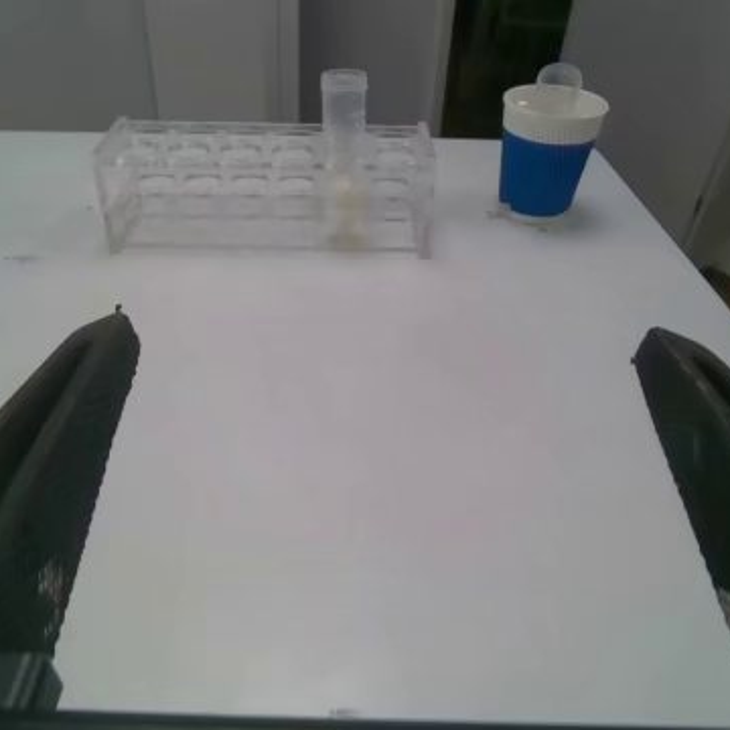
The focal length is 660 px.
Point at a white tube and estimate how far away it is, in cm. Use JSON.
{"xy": [345, 151], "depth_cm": 46.7}
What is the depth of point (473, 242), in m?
0.505
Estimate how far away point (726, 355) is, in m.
0.400
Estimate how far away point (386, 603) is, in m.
0.272
